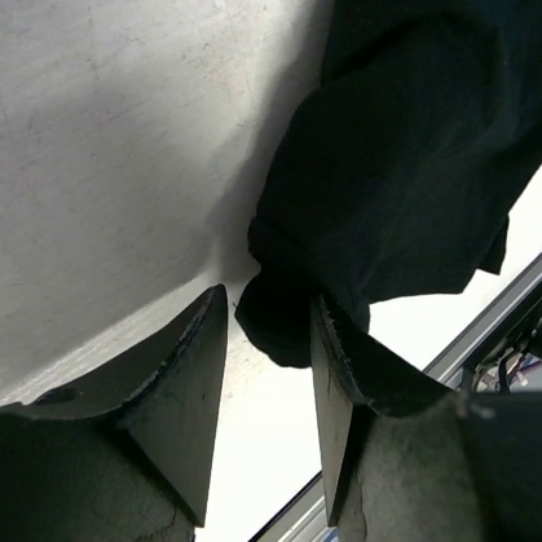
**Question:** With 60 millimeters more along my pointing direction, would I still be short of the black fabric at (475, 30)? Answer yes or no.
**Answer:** Yes

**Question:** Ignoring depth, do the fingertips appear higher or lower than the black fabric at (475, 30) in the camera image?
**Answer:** Lower

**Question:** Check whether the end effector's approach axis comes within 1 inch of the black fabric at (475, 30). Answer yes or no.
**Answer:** No

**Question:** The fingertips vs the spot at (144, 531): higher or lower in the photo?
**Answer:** Higher

